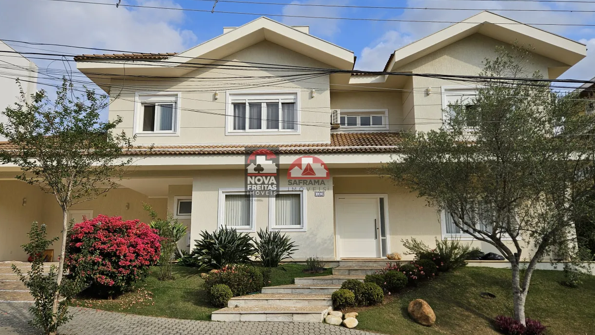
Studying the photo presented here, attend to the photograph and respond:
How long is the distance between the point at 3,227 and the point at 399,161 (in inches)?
586

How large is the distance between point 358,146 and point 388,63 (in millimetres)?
4680

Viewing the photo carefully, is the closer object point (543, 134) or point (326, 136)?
point (543, 134)

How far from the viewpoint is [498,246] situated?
917 centimetres

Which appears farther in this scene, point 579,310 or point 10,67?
point 10,67

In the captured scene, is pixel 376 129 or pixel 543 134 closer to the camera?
pixel 543 134

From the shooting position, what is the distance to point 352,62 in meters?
15.0

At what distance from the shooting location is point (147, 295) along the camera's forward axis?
10024 millimetres

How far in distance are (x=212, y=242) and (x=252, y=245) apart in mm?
1150

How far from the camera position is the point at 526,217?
8691 millimetres

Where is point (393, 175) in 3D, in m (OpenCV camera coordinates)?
(2.33, 0.18, 10.40)

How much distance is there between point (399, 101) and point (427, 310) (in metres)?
9.76

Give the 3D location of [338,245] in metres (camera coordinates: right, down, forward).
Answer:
(1.40, 2.70, 14.82)

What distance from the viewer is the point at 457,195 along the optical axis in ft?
29.0

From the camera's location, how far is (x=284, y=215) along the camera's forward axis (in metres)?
13.9

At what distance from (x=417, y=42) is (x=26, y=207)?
54.2ft

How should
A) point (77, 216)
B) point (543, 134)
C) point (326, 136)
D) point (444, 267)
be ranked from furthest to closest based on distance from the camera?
1. point (77, 216)
2. point (326, 136)
3. point (444, 267)
4. point (543, 134)

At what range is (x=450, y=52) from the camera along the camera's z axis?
615 inches

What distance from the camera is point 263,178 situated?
13949mm

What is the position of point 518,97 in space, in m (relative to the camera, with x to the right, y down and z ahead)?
(4.48, -1.41, 8.82)

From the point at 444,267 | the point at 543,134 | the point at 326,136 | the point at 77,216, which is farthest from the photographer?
the point at 77,216

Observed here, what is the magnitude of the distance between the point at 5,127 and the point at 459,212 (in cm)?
898

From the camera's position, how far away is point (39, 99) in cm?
771
